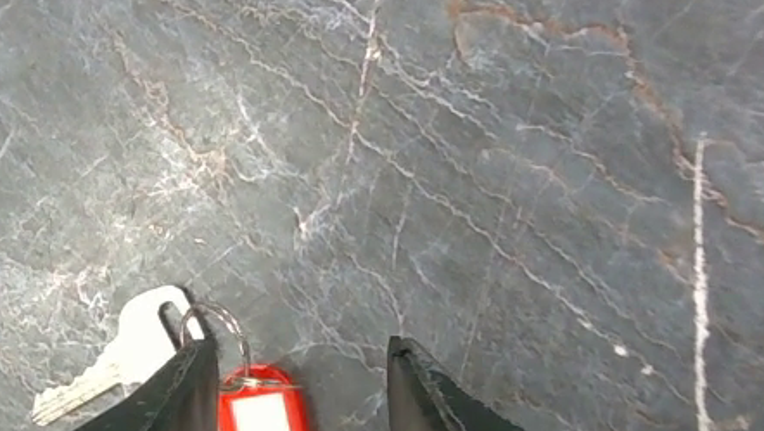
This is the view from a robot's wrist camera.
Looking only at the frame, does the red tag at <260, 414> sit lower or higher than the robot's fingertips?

The red tag at <260, 414> is lower in the frame.

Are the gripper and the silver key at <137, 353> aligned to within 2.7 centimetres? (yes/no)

no

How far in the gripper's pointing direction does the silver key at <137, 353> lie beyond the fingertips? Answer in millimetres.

The silver key at <137, 353>: 21 millimetres.

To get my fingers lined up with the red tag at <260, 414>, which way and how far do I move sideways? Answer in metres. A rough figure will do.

About 0.01 metres left.

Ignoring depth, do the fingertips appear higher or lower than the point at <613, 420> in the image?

The fingertips are higher in the image.

